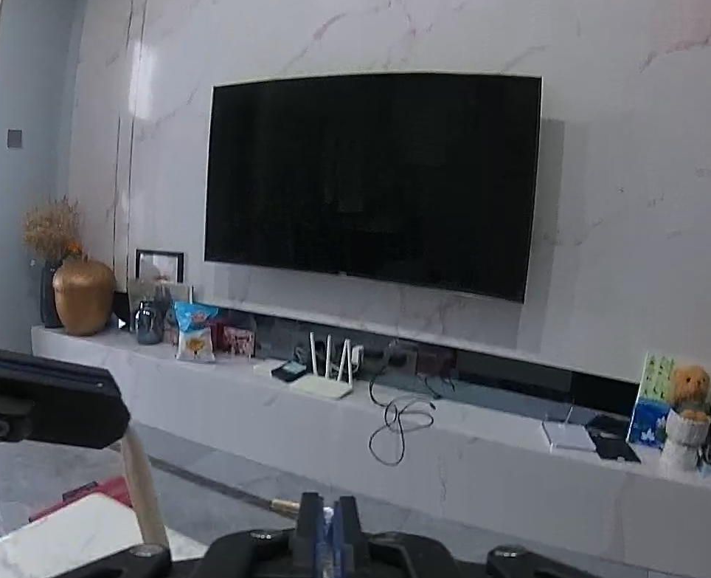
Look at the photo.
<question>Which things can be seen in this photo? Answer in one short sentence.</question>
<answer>There is a TV, a golden vase, dried plants, a picture frame, a snack bag, a router, a dark cable and an orange-brown plush toy.</answer>
<question>Determine whether the long white console at pixel (488,442) is positioned farther from the camera than the marble table at pixel (75,538). Write 1 for yes and 0 for no.</question>
<answer>1</answer>
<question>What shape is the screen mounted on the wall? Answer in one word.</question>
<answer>Rectangular</answer>
<question>Pixel (375,63) vs pixel (167,20): is the first one farther from the camera? Write 1 for yes and 0 for no.</question>
<answer>0</answer>
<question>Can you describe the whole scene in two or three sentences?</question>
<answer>A large flat screen hangs on a pale marble-patterned wall above a long, low white ledge. The ledge holds a golden vase, a snack bag, a white router with upright antennas, a loose dark cable and a few decorations. Dark parts of a gripper show along the bottom edge.</answer>
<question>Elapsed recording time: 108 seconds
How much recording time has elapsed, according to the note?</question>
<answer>108 seconds</answer>
<question>Find the distance between the TV at pixel (370,184) and the camera. I need it in m.</question>
<answer>1.80 metres</answer>
